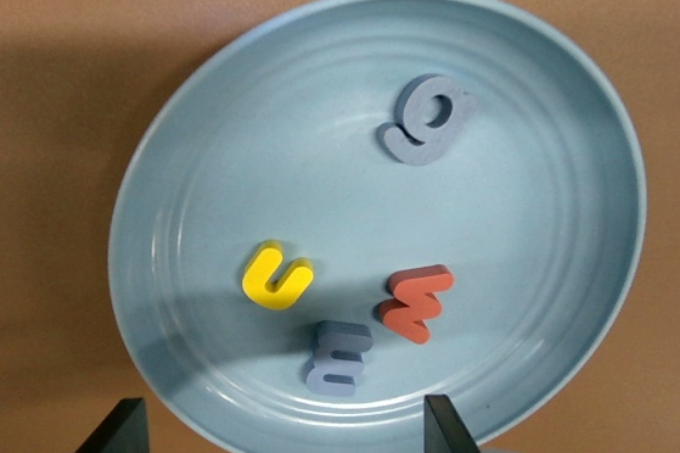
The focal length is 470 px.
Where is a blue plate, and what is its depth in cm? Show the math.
Pixel: (558, 95)
Edges: (118, 325), (635, 136)
Size in the image = √((635 − 118)² + (325 − 136)²) = 550 px
Actual size ≈ 19.0 cm
Distance = focal length × actual size / size in the image = 470 × 19.0 / 550 = 16.2 cm
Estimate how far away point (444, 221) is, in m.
0.189
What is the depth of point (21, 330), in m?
0.190
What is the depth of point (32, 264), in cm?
17.9
